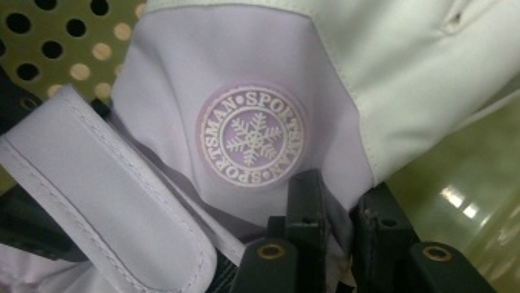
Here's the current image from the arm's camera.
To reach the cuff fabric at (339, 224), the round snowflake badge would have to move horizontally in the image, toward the right.
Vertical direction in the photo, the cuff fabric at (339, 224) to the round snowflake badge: up.
